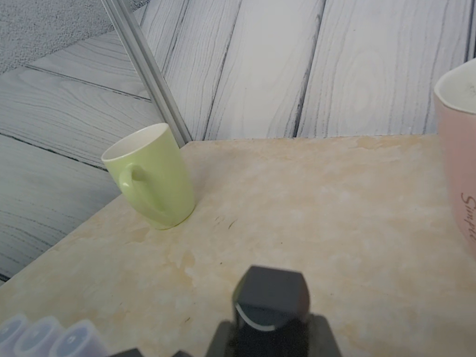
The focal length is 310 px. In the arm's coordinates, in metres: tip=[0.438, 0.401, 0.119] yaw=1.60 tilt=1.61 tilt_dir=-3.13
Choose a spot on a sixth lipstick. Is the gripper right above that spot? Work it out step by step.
Sixth lipstick: pixel (270, 298)
Where the gripper would land: (265, 327)
Gap right in the picture ≈ 0.007 m
Gap up in the picture ≈ -0.004 m
Picture right, in the arm's axes = (cos(yaw), sin(yaw)) = (cos(1.60), sin(1.60)) = (-0.029, 1.000)
Picture up, in the arm's axes = (-sin(yaw), cos(yaw)) = (-1.000, -0.029)
Move = gap right × picture right + gap up × picture up = 0.007 × (-0.029, 1.000) + (-0.004) × (-1.000, -0.029) = (0.004, 0.007) m
Target = tip + move = (0.438, 0.401) + (0.004, 0.007) = (0.442, 0.408) m
Distance to move = √(0.004² + 0.007²) = 0.008 m
Lined up (within 0.02 m)? 0.008 < 0.02, so yes
